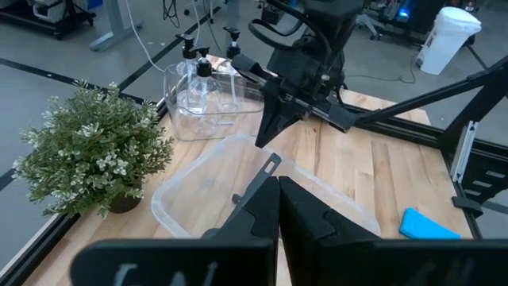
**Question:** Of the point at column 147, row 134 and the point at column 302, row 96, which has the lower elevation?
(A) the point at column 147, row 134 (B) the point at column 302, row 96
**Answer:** (A)

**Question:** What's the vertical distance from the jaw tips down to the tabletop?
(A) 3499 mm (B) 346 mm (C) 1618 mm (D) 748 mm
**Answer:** (B)

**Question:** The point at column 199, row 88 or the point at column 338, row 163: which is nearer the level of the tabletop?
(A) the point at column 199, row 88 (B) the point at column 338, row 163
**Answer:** (B)

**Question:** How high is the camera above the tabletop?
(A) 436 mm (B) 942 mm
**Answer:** (A)

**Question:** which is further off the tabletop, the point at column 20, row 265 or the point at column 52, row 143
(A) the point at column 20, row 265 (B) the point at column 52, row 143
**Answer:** (B)

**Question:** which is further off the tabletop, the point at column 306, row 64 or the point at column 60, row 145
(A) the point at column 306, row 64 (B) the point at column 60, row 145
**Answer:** (A)

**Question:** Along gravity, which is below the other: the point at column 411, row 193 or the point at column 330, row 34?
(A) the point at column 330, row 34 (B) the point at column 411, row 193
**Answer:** (B)

